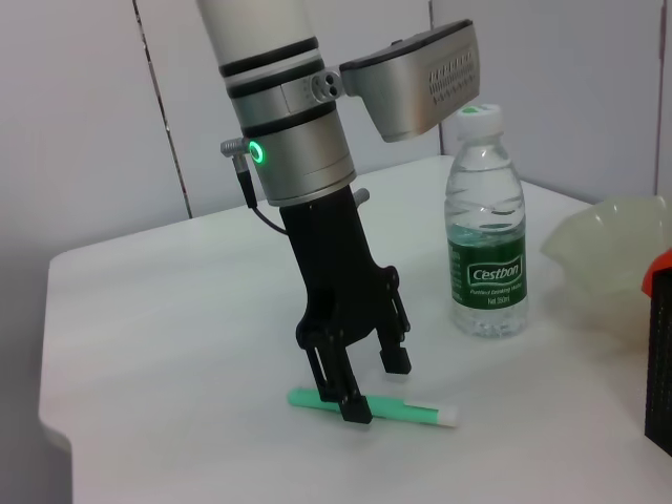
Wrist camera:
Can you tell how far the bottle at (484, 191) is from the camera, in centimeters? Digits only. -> 46.0
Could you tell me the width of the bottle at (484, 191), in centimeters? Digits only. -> 5.7
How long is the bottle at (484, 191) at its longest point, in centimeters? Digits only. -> 17.8
